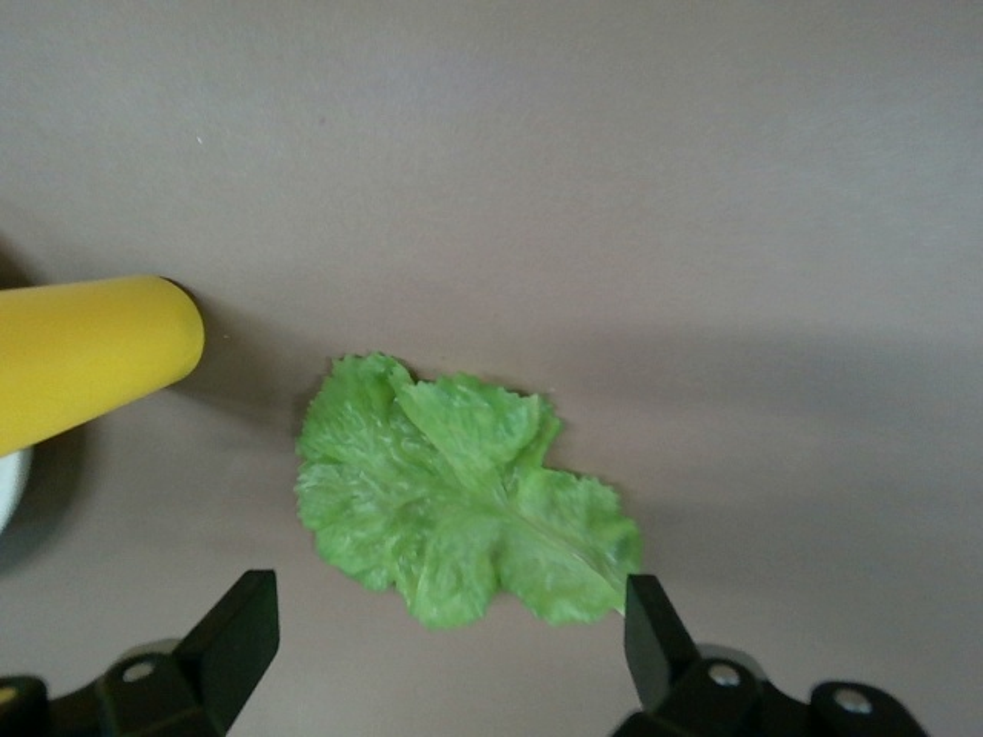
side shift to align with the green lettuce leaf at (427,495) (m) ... left by 0.018
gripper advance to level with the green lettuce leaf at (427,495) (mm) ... 95
